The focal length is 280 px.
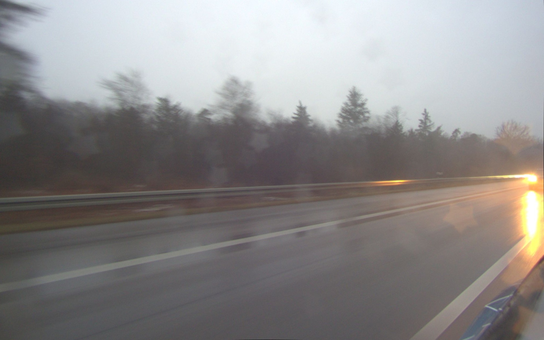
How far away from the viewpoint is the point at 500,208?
10.8 m

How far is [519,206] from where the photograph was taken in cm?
1129

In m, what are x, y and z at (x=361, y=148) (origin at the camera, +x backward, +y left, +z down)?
(-43.13, -14.30, -2.68)

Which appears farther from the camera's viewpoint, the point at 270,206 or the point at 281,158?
the point at 281,158

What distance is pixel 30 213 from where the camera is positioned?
701 cm

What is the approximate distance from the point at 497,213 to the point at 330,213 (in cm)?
578

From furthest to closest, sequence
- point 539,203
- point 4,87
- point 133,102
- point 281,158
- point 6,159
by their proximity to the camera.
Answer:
point 133,102 → point 281,158 → point 4,87 → point 539,203 → point 6,159

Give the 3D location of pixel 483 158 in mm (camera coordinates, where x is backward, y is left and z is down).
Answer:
(-68716, -52616, -1982)

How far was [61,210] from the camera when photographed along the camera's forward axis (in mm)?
7320

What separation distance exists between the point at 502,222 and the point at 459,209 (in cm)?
258

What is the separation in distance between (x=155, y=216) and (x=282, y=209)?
4.18 meters

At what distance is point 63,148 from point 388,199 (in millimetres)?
48248

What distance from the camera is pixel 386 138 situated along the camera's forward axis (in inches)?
1796

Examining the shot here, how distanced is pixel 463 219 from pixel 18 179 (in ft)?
54.0

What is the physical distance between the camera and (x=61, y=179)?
32263 millimetres

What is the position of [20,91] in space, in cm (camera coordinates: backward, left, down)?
(-2057, 1812, -533)

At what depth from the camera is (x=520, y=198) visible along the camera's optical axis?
14.1 meters

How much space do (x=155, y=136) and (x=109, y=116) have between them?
8078 millimetres

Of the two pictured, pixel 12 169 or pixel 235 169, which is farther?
pixel 235 169

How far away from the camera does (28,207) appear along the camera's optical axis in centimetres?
689

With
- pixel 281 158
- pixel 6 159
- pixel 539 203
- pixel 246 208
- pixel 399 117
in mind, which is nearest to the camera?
pixel 246 208

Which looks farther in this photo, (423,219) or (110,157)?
(110,157)

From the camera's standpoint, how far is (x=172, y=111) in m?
72.8
